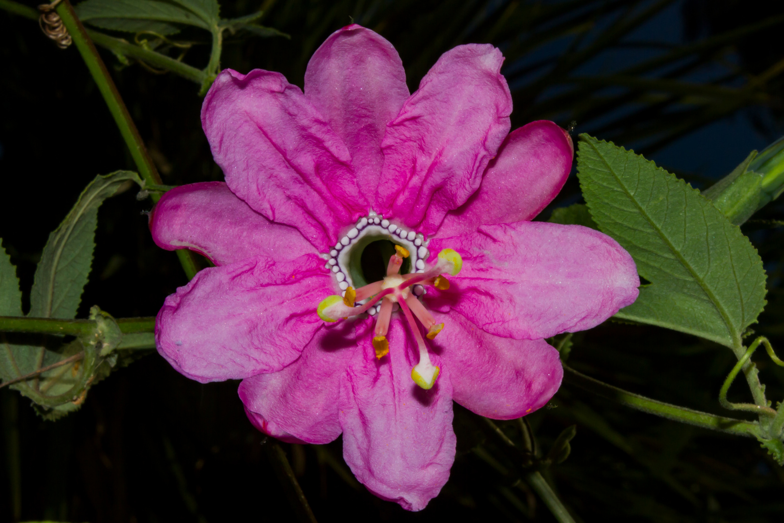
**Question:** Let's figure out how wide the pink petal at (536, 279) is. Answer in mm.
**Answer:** ~22 mm

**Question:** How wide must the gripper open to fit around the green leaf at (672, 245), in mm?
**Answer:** ~28 mm

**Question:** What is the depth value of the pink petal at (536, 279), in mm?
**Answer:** ~181 mm

